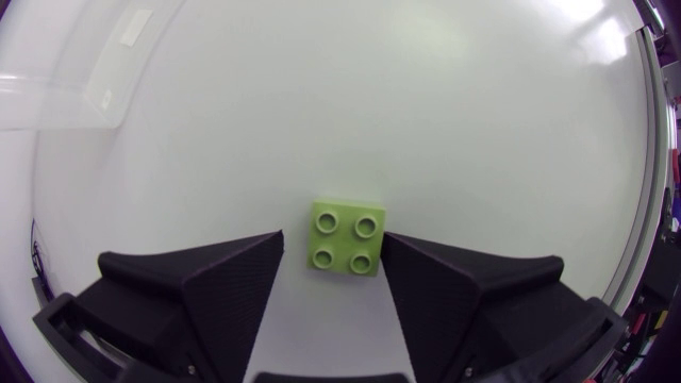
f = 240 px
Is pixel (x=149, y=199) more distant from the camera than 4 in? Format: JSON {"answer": true}
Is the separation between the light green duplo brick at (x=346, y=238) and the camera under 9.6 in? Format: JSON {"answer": true}
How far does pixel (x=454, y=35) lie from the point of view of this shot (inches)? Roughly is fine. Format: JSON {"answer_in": 4}
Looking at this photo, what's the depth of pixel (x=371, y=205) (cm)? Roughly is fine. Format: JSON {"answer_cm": 10}
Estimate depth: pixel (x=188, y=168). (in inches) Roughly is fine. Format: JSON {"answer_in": 5}
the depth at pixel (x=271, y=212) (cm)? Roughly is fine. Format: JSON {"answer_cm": 12}
